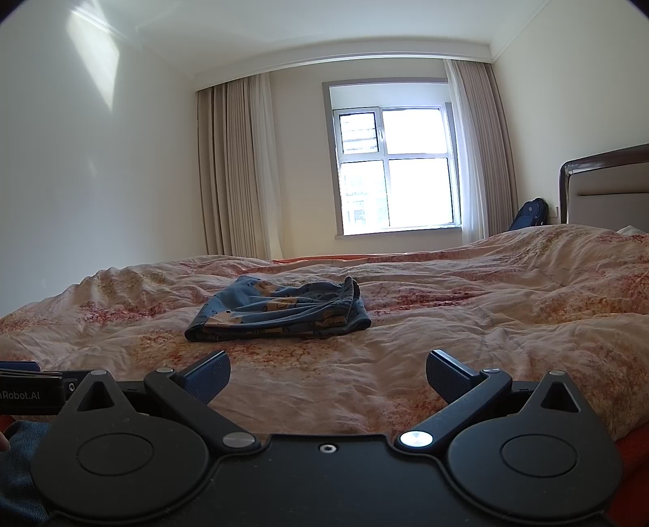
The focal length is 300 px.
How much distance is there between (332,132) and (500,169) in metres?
1.766

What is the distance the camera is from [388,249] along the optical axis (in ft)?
9.732

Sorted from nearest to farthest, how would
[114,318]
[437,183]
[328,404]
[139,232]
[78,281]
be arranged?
[328,404] < [114,318] < [78,281] < [139,232] < [437,183]

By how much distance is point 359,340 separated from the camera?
33.0cm

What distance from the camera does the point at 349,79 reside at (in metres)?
2.700

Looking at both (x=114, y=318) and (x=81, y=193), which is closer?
(x=114, y=318)

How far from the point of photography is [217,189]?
2.873 metres

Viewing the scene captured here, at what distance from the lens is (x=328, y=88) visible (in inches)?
108.05

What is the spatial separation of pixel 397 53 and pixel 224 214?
7.991 ft

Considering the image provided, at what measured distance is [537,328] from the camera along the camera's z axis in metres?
0.293

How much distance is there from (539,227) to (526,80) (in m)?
2.320

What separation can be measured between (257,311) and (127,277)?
1.776ft

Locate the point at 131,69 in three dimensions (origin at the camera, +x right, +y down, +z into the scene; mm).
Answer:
(-1544, -1653, 1566)

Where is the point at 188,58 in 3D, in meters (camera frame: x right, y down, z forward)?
(-1.389, -2.200, 2.193)

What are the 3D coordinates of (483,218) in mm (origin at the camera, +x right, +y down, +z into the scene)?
(1518, -595, 2660)

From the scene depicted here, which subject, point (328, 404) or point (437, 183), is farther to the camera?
point (437, 183)

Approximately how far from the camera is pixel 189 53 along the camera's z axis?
2.092 m

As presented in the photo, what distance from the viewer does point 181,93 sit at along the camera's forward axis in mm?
2369

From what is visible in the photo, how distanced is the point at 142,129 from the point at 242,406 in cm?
252.1

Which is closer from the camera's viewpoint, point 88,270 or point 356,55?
point 88,270

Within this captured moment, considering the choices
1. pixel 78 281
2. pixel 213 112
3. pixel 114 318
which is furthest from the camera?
pixel 213 112

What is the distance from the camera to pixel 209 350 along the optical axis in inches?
12.33

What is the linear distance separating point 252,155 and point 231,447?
310.1 centimetres
